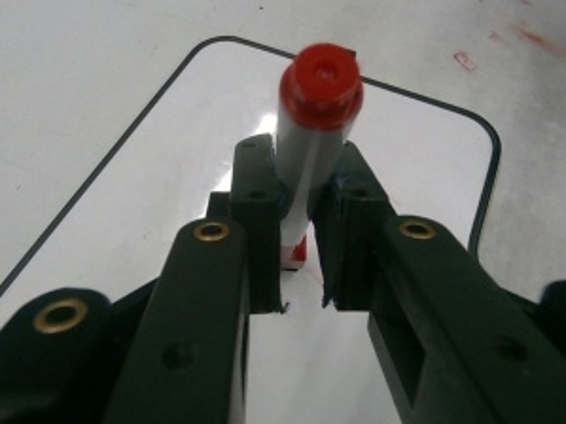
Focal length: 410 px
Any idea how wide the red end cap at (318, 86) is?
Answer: 0.5 in.
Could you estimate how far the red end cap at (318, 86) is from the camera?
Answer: 2.6 in.
